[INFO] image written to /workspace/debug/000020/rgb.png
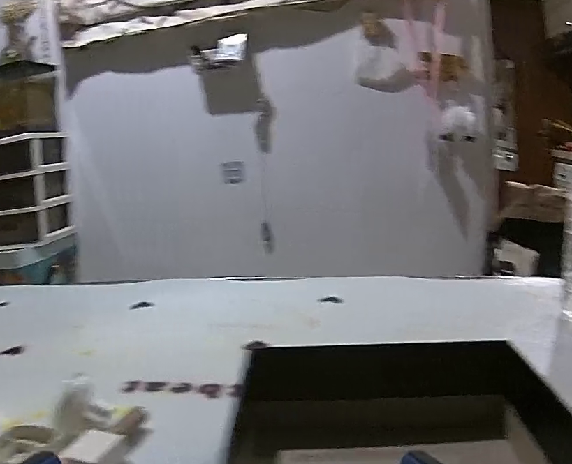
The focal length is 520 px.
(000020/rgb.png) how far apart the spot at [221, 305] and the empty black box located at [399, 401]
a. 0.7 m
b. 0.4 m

b.

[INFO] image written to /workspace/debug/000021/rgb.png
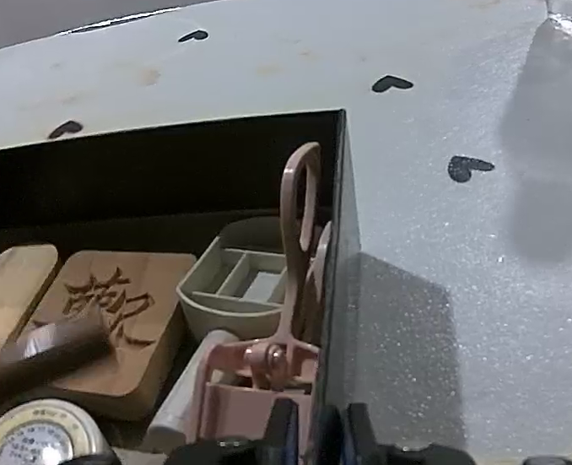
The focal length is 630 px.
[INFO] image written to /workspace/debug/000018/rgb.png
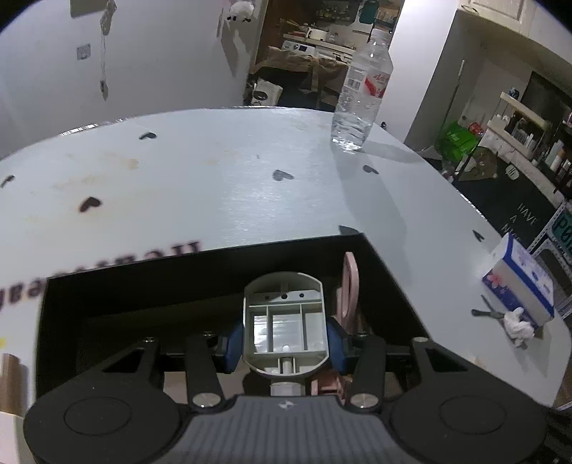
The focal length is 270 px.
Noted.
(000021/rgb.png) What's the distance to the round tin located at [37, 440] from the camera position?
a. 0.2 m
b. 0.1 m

a.

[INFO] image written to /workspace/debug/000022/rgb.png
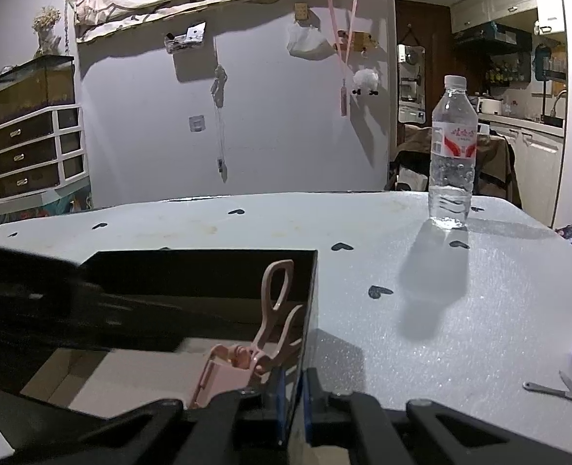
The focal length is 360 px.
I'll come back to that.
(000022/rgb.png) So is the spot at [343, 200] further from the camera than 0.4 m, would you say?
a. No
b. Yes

b.

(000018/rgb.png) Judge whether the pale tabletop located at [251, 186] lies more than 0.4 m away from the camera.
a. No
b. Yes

a.

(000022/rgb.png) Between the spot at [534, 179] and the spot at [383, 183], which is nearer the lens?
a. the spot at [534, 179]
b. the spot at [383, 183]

b.

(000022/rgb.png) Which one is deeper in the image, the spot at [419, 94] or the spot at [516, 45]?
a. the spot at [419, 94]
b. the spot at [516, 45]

a.

